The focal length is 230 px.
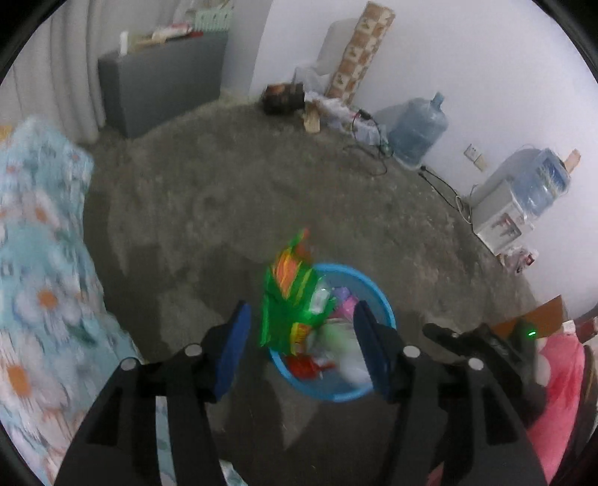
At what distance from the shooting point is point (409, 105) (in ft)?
3.307

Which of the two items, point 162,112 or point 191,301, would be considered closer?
point 191,301

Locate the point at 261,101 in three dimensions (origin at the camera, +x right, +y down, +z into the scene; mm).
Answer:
(-204, -848, 1101)

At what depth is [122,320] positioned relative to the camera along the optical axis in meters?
0.434

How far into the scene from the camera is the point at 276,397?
1.534 ft

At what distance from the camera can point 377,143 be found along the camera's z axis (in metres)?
1.135

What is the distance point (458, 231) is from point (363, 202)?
0.636m

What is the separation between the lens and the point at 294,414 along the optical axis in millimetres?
454

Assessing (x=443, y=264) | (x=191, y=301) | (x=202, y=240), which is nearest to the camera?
(x=191, y=301)

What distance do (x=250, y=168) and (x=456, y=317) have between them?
0.999 m

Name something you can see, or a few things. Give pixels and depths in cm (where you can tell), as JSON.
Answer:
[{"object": "grey cabinet", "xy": [164, 86], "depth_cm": 67.8}, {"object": "water jug", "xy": [418, 131]}, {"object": "blue basin", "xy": [388, 310]}, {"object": "daisy-print bedspread", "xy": [37, 261]}, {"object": "pink sleeve", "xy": [560, 392]}, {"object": "dispenser", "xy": [501, 217]}]

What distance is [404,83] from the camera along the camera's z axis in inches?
38.44

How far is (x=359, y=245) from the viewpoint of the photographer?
755 mm

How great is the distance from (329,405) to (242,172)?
0.785 meters

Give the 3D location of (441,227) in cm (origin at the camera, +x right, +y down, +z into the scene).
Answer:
(70.5, -11.0, 97.1)

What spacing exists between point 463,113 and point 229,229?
1.387m

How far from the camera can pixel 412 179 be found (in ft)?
3.635

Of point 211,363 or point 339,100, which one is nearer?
point 211,363
